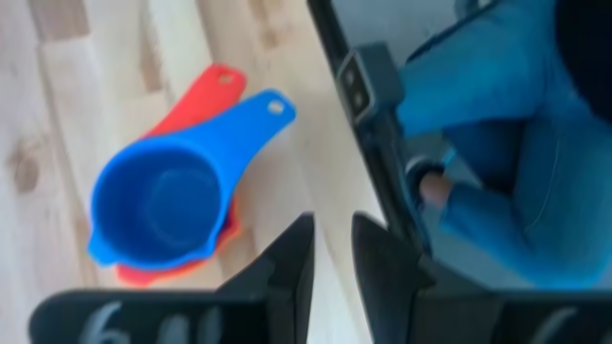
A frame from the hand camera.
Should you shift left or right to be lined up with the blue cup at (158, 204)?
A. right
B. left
B
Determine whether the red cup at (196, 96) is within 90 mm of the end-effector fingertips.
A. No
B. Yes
A
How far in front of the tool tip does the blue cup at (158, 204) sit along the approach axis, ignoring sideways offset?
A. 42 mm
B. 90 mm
B
